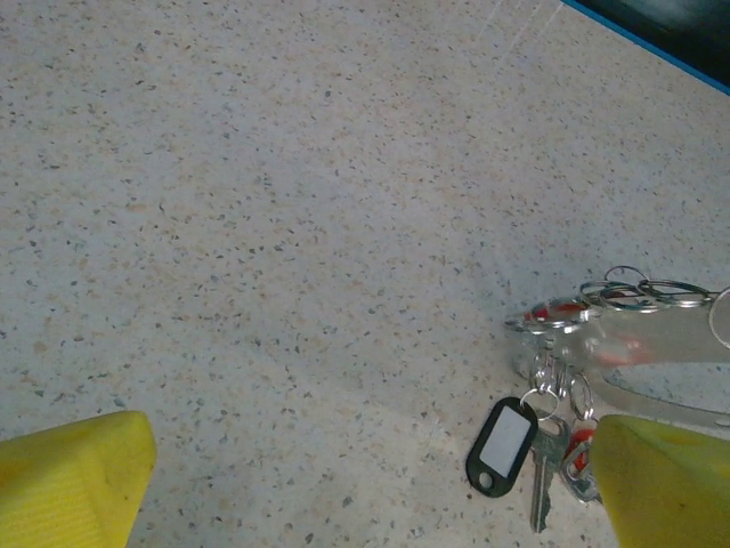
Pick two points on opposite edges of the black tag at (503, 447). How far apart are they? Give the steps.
Physical size ≈ 2.4 cm
Edges: (479, 435), (525, 458)
Size in the image = √((525 − 479)² + (458 − 435)²) = 51 px
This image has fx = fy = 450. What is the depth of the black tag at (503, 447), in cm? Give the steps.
Depth = focal length × physical size / size in the image = 450 × 2.4 / 51 = 21.2 cm
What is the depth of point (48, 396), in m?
0.16
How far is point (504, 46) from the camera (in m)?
0.34
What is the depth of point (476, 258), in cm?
24.5
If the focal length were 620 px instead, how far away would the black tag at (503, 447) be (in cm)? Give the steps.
Depth = focal length × physical size / size in the image = 620 × 2.4 / 51 = 29.2 cm
